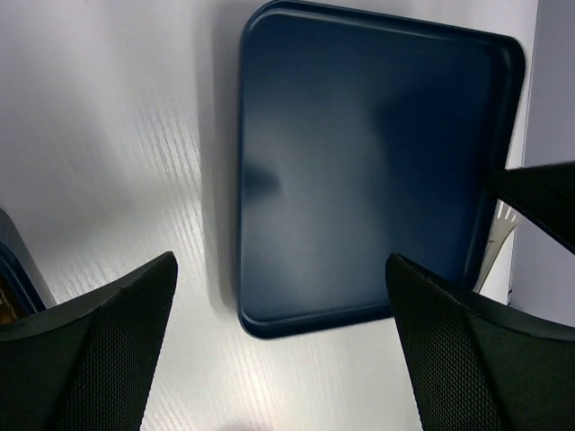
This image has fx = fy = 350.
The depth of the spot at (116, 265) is 0.169 m.
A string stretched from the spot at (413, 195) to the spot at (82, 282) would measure 0.205 m.
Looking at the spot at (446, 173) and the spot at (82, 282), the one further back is the spot at (446, 173).
